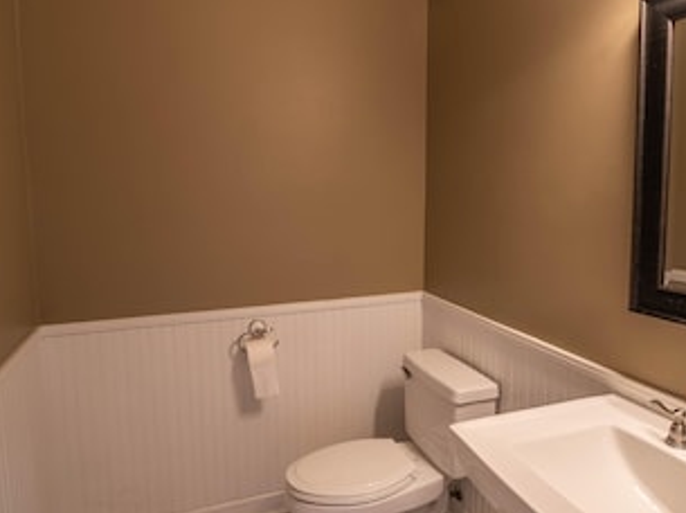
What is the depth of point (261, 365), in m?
1.934
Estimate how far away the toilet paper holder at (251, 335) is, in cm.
200.8
